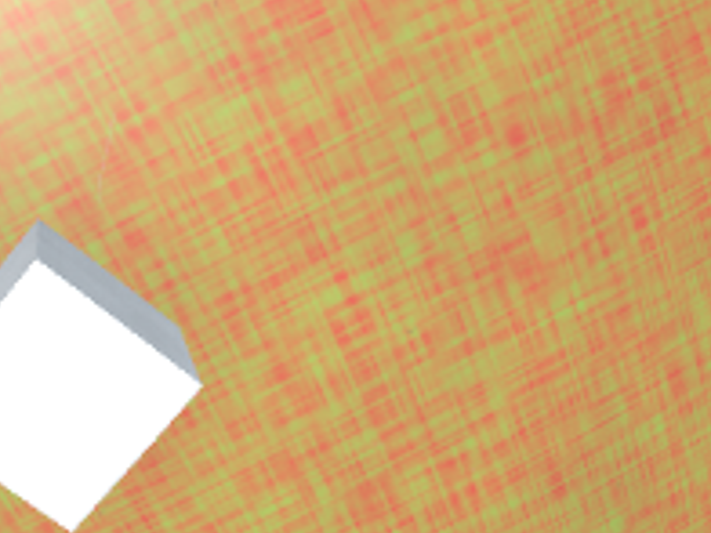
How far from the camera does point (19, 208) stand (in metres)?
0.234

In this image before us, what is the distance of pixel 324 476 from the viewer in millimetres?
275

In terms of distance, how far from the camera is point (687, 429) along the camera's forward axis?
1.007 ft

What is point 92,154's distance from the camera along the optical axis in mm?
236

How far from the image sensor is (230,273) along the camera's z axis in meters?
0.253

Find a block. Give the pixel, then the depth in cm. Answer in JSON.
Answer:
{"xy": [56, 378], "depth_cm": 20.2}
